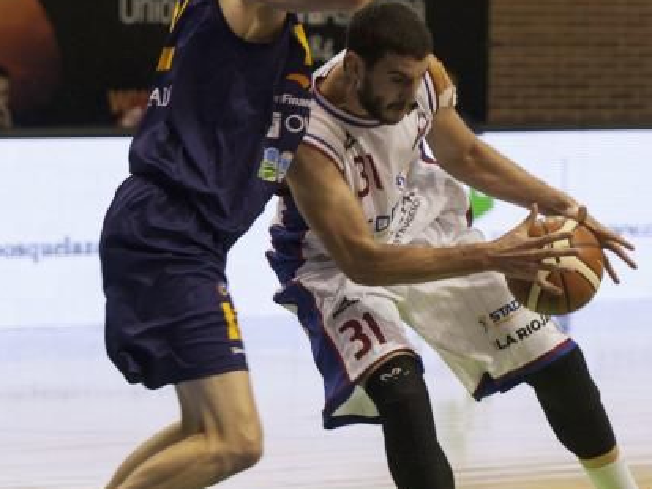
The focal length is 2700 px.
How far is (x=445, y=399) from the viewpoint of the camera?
40.5 feet

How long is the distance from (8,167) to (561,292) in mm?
8665

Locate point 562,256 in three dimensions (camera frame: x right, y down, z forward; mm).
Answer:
(564, 28, 6417)

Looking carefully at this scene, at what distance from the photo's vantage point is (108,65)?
1896cm

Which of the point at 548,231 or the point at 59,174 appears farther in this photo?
the point at 59,174

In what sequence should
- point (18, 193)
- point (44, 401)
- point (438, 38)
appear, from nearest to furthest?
1. point (44, 401)
2. point (18, 193)
3. point (438, 38)

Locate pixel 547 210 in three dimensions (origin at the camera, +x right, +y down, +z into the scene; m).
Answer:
(0.57, -0.09, 6.94)

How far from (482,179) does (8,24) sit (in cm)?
1182

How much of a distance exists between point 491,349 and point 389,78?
0.96 metres

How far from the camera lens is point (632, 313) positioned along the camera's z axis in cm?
1663

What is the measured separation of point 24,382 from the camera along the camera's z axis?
1289cm

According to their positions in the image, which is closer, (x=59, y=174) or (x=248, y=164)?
(x=248, y=164)

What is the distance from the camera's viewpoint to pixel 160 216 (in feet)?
20.7

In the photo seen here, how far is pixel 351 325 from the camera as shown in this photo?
682 centimetres

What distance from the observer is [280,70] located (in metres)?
6.33

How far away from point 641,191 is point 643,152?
254 millimetres

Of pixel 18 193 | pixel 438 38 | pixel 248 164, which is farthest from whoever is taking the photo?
pixel 438 38

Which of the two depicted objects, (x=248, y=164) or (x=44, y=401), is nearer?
(x=248, y=164)

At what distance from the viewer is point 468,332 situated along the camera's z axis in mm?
7244

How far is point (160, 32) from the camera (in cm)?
1912

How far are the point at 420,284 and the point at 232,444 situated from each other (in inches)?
36.2

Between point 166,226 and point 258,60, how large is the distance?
442 millimetres

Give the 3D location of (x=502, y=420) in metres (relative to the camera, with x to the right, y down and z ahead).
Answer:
(0.76, 0.76, 11.64)
